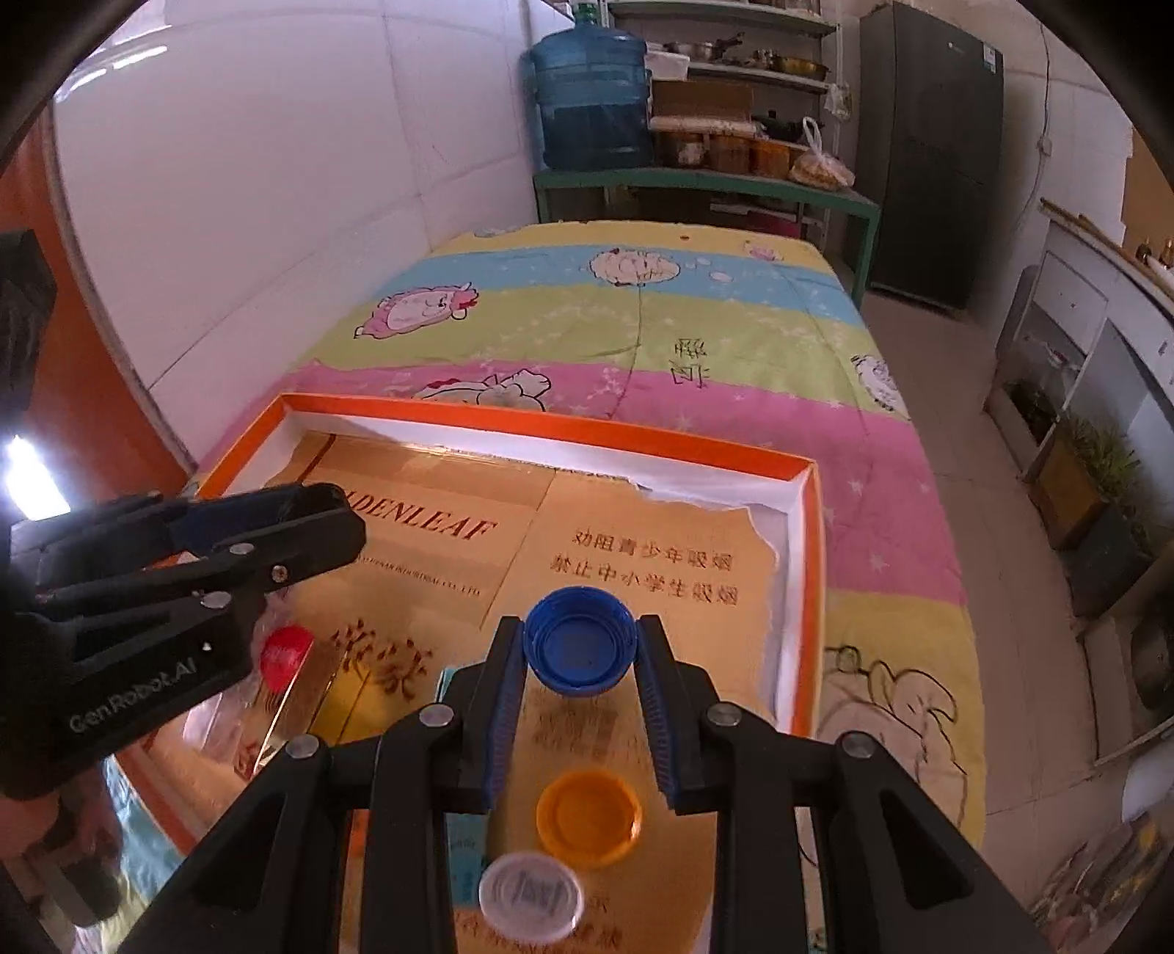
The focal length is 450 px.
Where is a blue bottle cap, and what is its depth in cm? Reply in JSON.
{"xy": [580, 634], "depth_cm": 11.9}
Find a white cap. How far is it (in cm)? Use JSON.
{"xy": [532, 899], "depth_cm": 9.6}
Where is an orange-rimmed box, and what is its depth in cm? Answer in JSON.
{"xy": [674, 465], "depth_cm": 18.5}
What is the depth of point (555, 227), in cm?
50.4
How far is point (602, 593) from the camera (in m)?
0.12
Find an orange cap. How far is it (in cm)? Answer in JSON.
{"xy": [588, 813], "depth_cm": 11.4}
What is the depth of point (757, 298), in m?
0.33
